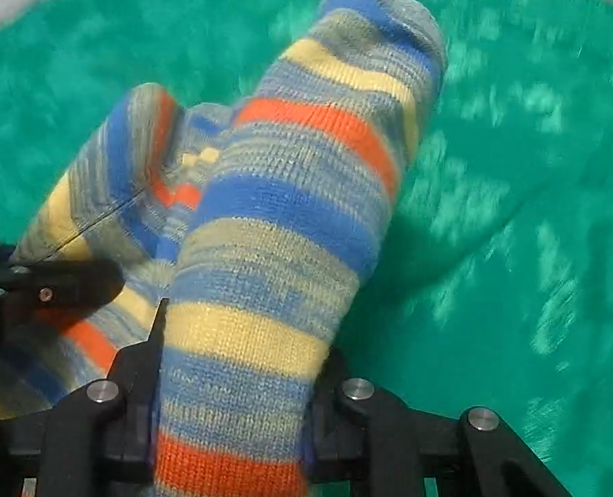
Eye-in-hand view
Q: How far away does the spot at (304, 7) sit from the point where this was shot? Tell me briefly.
A: Looks like 45.6 centimetres.
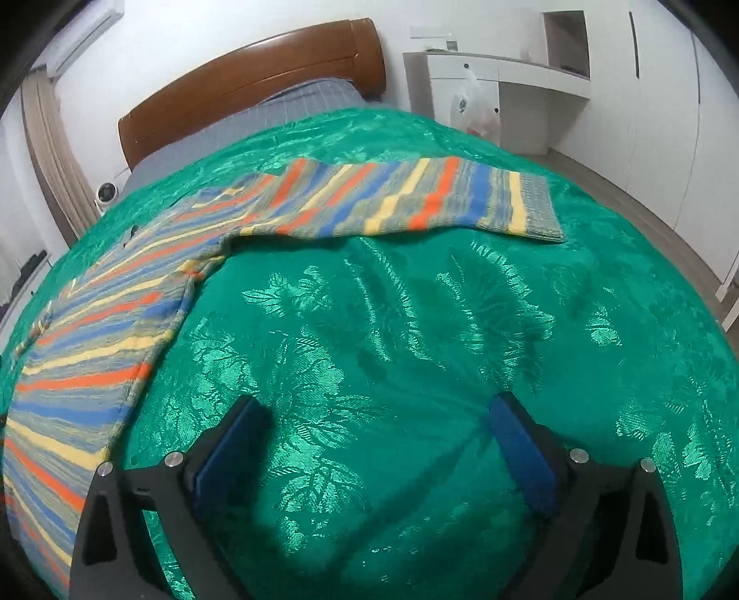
Q: How far away does the spot at (542, 395) sit from the point where this was shot? Tell me briefly.
A: Looks like 8.6 centimetres.
